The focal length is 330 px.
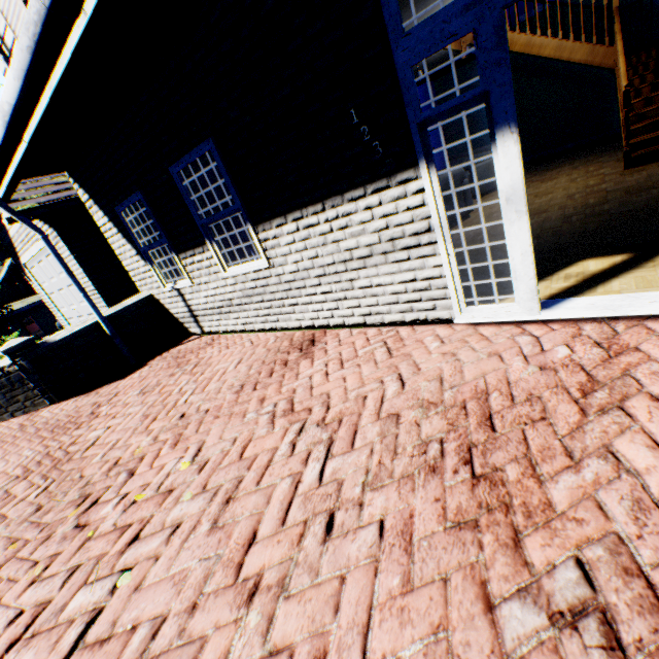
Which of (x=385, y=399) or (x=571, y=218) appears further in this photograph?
(x=571, y=218)

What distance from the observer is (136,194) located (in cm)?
511

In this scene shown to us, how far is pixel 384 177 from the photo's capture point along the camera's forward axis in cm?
299

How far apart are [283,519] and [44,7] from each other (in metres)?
3.64

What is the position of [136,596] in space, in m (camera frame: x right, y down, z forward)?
(-1.12, 1.55, 1.91)

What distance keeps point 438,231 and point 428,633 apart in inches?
108

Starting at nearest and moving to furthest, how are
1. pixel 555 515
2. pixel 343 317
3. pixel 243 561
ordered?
pixel 555 515
pixel 243 561
pixel 343 317

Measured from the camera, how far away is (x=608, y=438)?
1802 mm

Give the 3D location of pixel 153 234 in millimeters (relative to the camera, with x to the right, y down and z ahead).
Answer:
(-3184, -1728, 5977)

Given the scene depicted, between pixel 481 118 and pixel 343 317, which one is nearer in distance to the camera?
pixel 343 317

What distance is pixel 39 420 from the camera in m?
4.99

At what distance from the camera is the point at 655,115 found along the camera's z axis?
5.96 metres

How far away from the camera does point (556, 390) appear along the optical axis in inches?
87.3

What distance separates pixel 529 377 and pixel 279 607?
2.14m

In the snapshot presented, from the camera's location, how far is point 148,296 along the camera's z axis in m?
6.66

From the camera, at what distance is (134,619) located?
1.79 meters

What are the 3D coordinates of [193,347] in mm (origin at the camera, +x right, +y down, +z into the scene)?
(-2454, 324, 5926)

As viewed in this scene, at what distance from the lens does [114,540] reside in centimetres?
236

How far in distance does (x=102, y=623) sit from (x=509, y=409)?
2730 mm

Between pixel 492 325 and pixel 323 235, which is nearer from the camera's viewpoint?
pixel 492 325

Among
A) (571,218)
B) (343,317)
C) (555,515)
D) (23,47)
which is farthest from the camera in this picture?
(571,218)

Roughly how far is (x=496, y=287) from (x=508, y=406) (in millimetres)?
1816

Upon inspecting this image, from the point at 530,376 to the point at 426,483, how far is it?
1.17 metres
